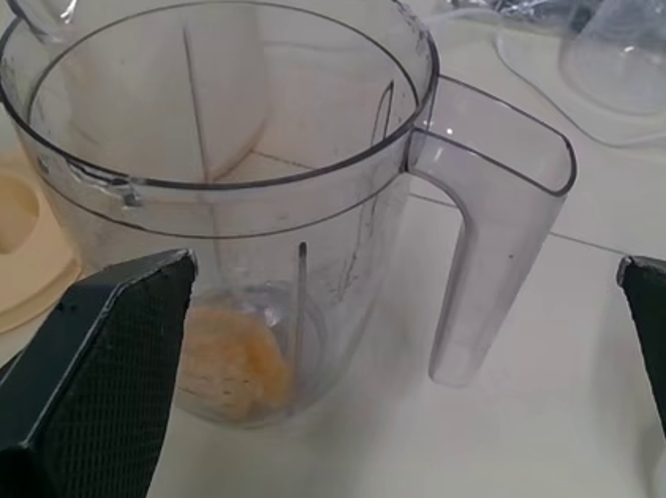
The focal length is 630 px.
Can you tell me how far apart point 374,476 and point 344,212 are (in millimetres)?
165

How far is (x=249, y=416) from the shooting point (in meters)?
0.291

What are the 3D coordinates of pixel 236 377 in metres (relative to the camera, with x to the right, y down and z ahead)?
(-0.038, 0.051, 0.250)

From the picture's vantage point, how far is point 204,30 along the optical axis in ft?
0.806

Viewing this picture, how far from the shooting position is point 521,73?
20.30 inches

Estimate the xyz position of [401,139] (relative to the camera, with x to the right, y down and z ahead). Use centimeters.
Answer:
(1.8, -2.9, 16.5)

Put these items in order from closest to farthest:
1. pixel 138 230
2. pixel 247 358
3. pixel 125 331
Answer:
pixel 125 331 < pixel 138 230 < pixel 247 358

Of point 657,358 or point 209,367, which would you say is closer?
point 657,358

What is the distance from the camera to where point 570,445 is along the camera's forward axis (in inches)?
11.91

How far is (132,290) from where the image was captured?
7.7cm

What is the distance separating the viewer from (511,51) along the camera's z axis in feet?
1.770

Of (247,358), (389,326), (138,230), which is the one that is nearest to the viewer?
(138,230)

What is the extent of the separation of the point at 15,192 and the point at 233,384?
0.200 meters

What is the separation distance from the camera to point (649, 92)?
0.503 m

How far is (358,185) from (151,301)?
0.296 ft

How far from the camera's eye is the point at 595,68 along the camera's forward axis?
0.510 meters

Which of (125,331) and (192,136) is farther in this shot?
(192,136)

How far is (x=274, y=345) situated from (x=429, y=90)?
109 mm

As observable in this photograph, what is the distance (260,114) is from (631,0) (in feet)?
1.205

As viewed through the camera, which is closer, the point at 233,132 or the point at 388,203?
the point at 388,203

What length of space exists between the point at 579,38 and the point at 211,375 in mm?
443

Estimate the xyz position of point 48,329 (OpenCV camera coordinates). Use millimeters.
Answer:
(-31, 9, 70)

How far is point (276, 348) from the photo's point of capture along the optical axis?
23.4 cm
